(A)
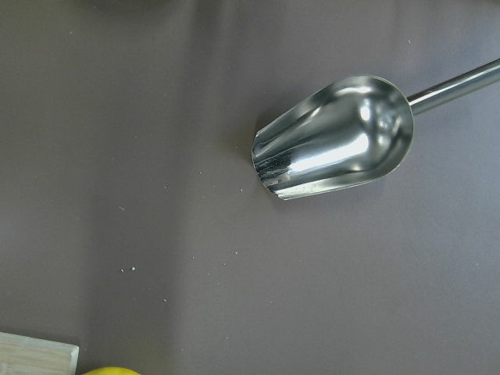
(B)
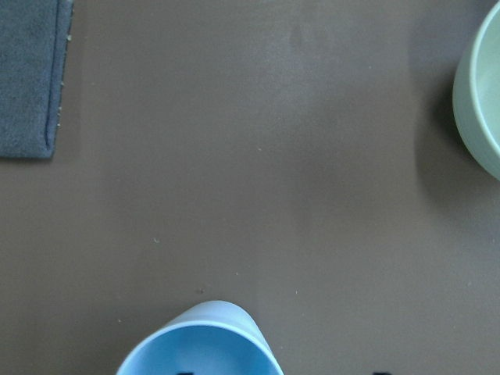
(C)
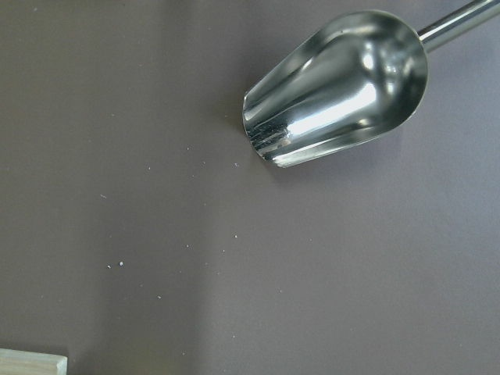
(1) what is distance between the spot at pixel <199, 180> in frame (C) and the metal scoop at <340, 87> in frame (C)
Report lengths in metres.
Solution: About 0.141 m apart.
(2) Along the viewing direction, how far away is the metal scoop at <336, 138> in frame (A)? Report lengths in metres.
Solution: Looks like 0.340 m.
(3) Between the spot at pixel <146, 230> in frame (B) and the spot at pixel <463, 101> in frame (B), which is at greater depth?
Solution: The spot at pixel <146, 230> in frame (B) is farther.
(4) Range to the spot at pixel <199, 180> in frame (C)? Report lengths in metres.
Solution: I'd estimate 0.315 m.
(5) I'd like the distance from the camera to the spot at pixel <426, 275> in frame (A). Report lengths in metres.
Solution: 0.375 m or so.
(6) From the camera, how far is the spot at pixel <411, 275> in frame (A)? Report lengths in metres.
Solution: It's 0.374 m away.
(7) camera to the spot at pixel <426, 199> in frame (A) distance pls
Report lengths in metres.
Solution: The camera is 0.372 m from the spot at pixel <426, 199> in frame (A).
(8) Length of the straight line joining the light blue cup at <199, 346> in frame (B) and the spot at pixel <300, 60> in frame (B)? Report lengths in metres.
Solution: Roughly 0.205 m in a straight line.
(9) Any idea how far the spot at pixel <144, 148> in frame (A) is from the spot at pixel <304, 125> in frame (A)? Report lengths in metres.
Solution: It's about 0.157 m.
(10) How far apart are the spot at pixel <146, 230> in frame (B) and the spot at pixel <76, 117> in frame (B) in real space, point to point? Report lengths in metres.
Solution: They're about 0.092 m apart.
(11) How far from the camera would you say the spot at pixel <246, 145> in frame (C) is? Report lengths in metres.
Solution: Looks like 0.315 m.
